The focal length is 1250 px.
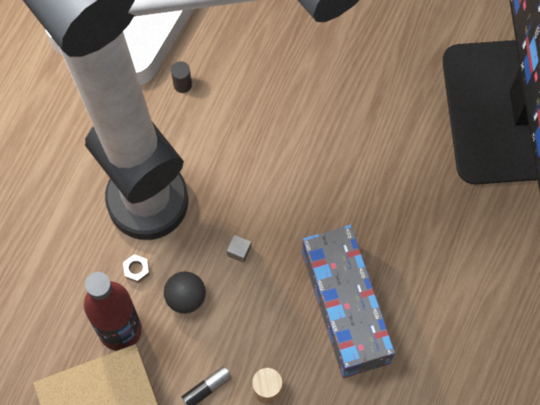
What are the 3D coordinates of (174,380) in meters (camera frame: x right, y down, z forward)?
(-0.129, 0.240, 1.687)

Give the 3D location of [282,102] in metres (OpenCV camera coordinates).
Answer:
(0.018, -0.146, 1.823)

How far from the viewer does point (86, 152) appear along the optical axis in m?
1.798

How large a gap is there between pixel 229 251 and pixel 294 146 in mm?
192

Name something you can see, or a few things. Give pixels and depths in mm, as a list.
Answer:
- cube (239, 249): 1721 mm
- cylinder (267, 386): 1637 mm

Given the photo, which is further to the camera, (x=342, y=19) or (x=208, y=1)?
(x=342, y=19)

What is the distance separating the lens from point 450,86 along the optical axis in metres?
1.820

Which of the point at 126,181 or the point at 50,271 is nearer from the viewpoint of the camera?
the point at 126,181

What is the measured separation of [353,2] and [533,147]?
18.74 inches

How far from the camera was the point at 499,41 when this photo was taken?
184.4 centimetres

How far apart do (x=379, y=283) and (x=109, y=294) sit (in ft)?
1.350

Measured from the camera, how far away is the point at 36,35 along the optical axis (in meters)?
1.861

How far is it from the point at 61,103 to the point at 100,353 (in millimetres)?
380

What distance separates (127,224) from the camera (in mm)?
1724

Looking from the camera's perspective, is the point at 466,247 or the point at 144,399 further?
the point at 466,247

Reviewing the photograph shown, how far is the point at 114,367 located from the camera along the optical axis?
1630mm

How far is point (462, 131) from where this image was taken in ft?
5.894

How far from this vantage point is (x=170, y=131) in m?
1.808
